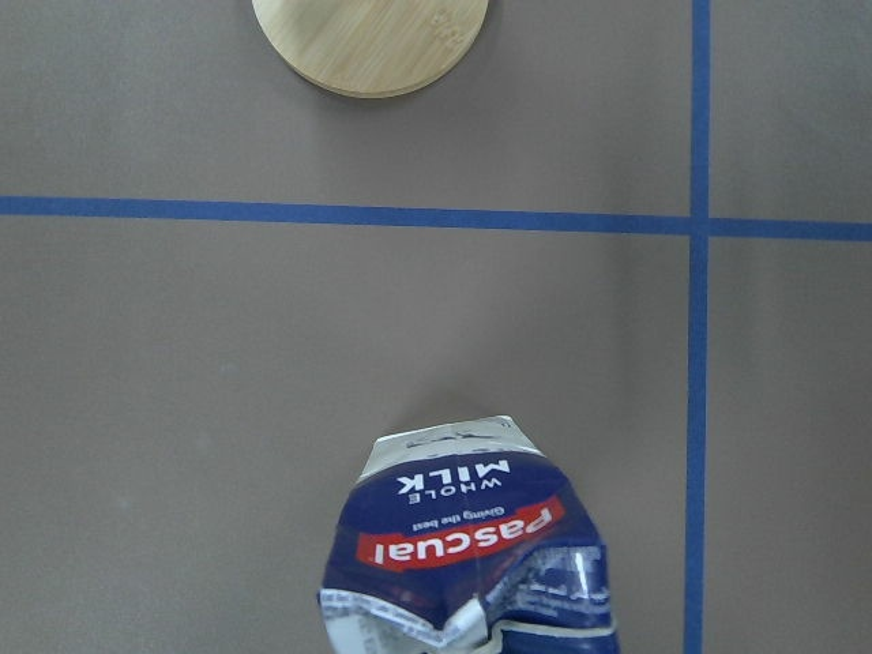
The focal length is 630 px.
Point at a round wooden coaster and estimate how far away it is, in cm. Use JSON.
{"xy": [372, 41], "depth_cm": 33.0}
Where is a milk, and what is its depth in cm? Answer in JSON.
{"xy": [470, 545], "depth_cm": 17.3}
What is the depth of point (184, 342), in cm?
33.6
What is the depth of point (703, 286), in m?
0.343
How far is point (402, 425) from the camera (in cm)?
33.8
